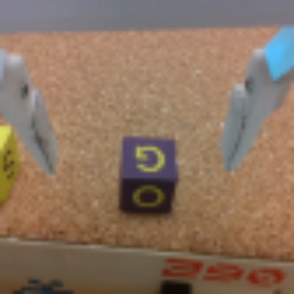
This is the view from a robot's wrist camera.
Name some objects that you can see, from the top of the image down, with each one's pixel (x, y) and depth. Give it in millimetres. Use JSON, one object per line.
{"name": "yellow cube", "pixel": [8, 148], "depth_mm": 231}
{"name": "purple letter cube", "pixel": [148, 180], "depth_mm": 222}

